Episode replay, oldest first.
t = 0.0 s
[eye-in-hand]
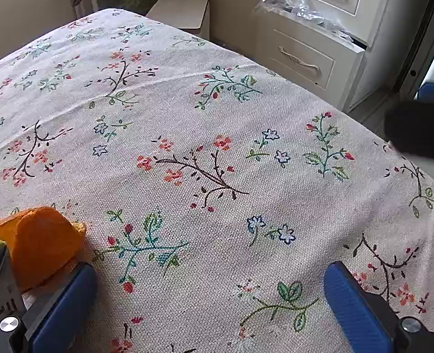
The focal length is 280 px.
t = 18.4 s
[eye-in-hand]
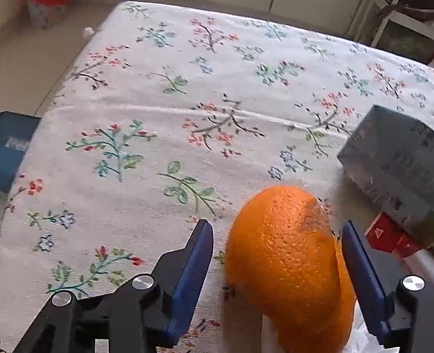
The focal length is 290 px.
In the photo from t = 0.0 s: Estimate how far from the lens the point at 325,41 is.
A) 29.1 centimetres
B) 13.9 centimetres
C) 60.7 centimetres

C) 60.7 centimetres

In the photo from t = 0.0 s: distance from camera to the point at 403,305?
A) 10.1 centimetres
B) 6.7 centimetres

A) 10.1 centimetres

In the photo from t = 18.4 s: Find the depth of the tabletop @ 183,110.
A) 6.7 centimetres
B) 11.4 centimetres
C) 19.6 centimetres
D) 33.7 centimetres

C) 19.6 centimetres

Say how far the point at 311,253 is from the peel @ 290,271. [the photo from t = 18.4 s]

1.2 centimetres

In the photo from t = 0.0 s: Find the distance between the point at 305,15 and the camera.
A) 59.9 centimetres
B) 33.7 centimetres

A) 59.9 centimetres

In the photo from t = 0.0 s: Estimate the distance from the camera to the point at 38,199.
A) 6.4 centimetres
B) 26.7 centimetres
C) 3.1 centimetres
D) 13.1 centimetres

D) 13.1 centimetres

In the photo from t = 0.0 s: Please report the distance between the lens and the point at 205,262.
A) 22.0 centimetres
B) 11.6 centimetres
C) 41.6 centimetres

B) 11.6 centimetres

